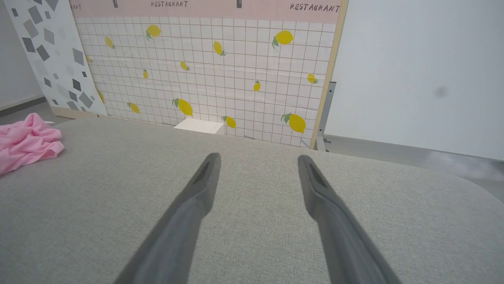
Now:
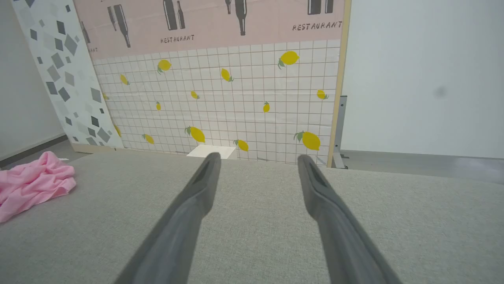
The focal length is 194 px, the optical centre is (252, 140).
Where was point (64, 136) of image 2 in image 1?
[43, 98]
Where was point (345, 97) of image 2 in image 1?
[334, 83]
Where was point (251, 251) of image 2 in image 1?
[233, 214]
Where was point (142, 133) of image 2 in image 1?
[127, 102]
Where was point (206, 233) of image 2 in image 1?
hidden
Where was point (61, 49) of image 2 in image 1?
[40, 2]
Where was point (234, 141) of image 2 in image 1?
[223, 117]
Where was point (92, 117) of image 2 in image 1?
[73, 80]
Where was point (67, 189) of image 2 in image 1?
[55, 152]
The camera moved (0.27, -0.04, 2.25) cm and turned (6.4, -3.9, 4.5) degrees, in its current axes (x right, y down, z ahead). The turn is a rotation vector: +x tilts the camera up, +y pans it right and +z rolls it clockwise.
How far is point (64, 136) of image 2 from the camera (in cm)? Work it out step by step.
Match in image 1: (43, 98)
Lens distortion: too large to triangulate
Depth ≈ 166.2 cm
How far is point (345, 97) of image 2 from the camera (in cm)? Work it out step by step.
Match in image 1: (334, 83)
Lens distortion: small
Corrected for the turn = (334, 83) rotated by (-6.4, 3.9, -4.5) degrees = (343, 98)
Shift in x = 343 − 345 = -2 px, too small to triangulate
Depth ≈ 90.1 cm
